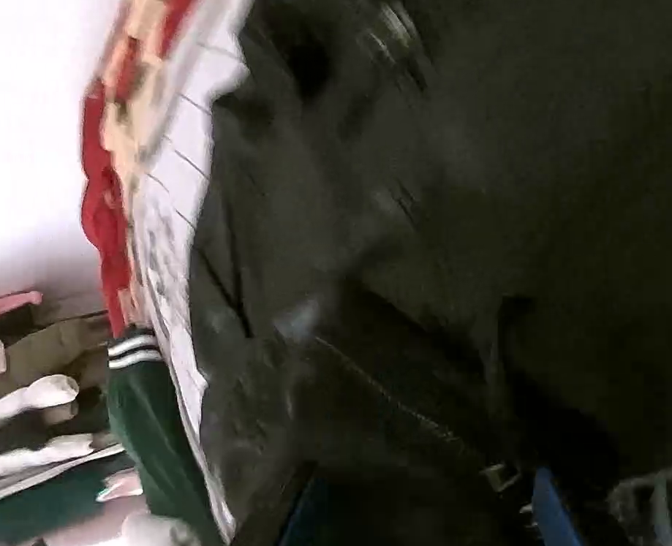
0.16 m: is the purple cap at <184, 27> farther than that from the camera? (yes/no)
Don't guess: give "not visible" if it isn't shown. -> not visible
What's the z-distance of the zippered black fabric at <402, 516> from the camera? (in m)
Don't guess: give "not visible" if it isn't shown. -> In camera coordinates, the zippered black fabric at <402, 516> has a depth of 0.112 m.
